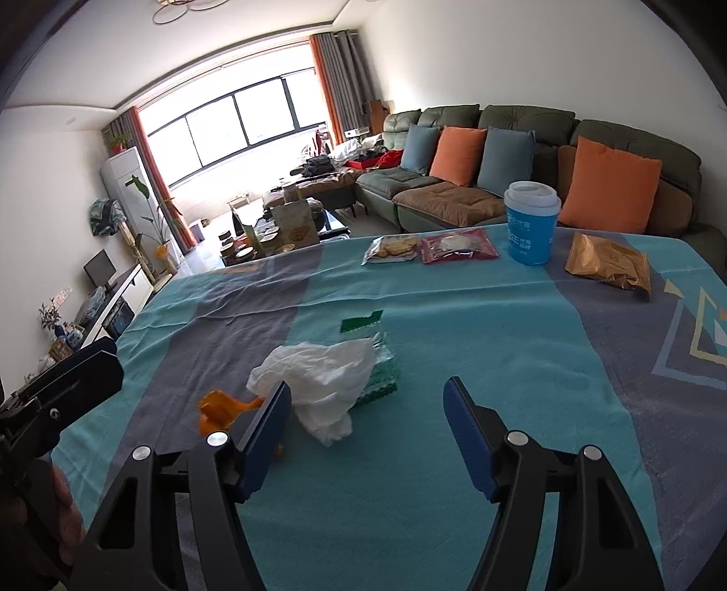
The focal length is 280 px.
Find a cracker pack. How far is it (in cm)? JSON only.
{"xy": [392, 250], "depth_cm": 30.4}
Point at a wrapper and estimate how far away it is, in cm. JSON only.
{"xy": [376, 358], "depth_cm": 17.3}
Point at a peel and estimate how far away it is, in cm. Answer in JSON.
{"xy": [223, 407], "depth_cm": 17.2}
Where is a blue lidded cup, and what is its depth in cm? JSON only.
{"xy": [531, 223], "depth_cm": 22.1}
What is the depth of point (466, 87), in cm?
152.4
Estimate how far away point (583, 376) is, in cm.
14.4
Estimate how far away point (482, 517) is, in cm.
10.4
